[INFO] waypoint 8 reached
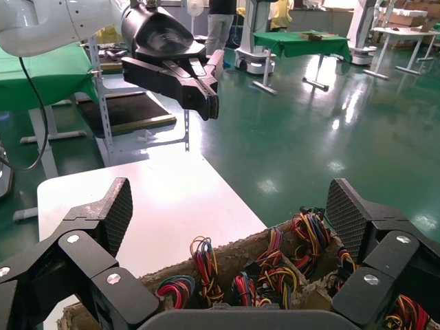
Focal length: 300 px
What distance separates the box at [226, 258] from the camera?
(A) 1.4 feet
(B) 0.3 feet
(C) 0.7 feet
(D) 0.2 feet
A
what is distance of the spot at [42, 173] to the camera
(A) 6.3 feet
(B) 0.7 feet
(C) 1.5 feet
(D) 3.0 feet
A
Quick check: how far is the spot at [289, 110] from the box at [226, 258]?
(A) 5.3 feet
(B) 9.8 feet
B
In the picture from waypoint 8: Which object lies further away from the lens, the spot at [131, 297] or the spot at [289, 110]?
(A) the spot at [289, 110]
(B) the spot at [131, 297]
A
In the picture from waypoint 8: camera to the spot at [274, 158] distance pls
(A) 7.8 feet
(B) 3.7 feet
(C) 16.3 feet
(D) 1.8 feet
A
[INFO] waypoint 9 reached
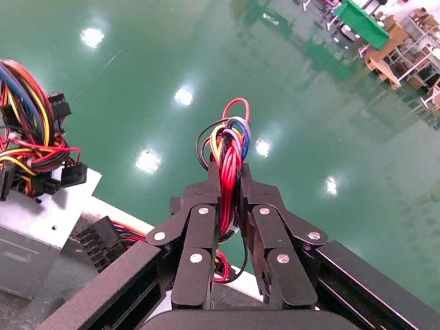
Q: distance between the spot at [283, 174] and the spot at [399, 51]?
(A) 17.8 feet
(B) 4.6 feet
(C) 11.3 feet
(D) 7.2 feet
A
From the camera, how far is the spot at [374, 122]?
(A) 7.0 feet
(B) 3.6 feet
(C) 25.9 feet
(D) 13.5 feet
D
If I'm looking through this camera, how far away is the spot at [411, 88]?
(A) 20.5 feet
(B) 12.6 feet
A
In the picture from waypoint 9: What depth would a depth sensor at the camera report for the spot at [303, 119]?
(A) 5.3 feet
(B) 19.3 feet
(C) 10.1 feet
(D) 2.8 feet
C
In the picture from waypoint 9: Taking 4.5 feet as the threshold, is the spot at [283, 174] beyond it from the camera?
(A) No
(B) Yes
B
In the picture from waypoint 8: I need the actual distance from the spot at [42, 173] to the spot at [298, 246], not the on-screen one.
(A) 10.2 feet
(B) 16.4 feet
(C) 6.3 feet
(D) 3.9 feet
C
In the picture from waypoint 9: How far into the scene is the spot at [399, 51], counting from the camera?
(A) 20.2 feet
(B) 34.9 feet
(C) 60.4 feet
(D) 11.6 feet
A
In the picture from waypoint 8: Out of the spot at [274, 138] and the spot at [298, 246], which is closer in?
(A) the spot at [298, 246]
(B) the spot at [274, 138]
A
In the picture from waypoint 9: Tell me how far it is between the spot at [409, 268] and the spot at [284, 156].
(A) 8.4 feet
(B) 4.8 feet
B
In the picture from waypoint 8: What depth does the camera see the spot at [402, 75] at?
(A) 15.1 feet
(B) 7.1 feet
A
